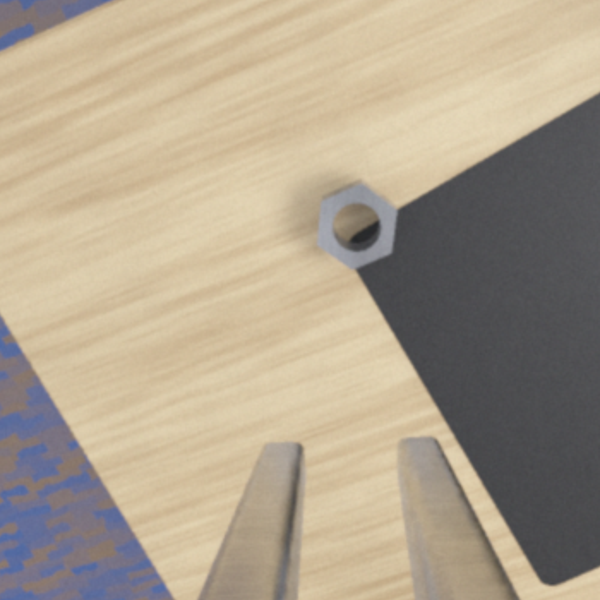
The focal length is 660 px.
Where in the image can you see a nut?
(362,249)

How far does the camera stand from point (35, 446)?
1.304 meters

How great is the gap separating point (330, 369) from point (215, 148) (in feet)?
0.375

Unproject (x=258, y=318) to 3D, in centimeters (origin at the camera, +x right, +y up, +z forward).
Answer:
(-2.0, -0.9, 31.5)

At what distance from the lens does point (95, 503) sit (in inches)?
52.52

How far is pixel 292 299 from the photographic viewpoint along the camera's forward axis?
31.1cm

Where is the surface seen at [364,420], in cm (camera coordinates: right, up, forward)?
(3.2, -6.1, 32.7)

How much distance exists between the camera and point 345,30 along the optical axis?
0.276 meters

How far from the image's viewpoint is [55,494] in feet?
4.377

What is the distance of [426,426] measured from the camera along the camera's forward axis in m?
0.326

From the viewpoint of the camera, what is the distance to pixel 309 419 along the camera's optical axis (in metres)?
0.329

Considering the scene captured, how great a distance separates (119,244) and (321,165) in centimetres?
9.9

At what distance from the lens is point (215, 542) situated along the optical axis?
1.166 feet
